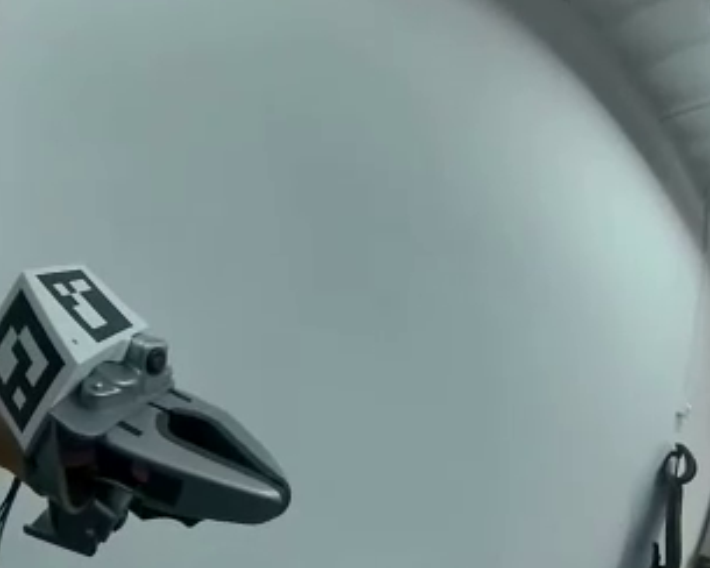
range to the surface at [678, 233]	1251 mm
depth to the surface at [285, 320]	646 mm
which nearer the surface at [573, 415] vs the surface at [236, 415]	the surface at [236, 415]
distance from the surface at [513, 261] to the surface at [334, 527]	745 mm
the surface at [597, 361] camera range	917 mm
